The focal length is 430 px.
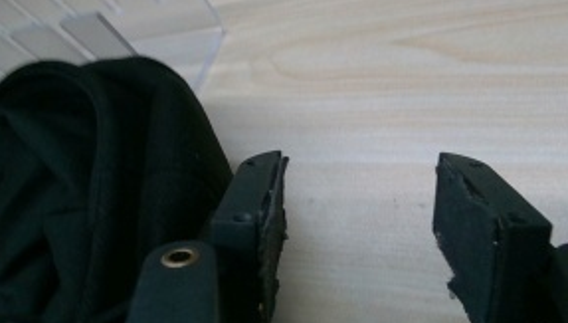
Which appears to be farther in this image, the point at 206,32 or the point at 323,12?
the point at 206,32

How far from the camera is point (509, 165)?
15.2 cm

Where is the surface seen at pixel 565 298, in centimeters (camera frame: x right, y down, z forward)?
(4.0, 2.0, 5.8)

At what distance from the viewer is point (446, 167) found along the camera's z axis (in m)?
0.091

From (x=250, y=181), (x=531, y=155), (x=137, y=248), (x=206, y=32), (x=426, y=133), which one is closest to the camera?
(x=250, y=181)

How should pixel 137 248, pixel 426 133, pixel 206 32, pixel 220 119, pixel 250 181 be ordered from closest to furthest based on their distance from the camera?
pixel 250 181 → pixel 137 248 → pixel 426 133 → pixel 220 119 → pixel 206 32

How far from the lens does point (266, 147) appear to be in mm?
208

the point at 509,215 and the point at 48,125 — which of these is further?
the point at 48,125

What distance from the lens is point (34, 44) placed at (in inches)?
9.11

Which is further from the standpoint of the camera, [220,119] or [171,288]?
[220,119]

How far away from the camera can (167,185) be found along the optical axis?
127 mm

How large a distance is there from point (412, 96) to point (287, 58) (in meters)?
0.080

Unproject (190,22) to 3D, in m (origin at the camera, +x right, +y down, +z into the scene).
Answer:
(-0.060, -0.090, 0.286)

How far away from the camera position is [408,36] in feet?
0.687

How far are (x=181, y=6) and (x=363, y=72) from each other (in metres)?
0.133

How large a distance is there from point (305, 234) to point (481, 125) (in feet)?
0.271

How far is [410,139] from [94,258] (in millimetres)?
125

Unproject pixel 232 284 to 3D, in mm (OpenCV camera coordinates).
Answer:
(-9, 21, 76)

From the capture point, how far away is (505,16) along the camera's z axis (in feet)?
0.625

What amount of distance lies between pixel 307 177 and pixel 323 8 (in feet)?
0.381

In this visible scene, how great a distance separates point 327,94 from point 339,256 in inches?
3.35

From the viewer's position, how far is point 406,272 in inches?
5.79

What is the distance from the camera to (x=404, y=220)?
0.158 m
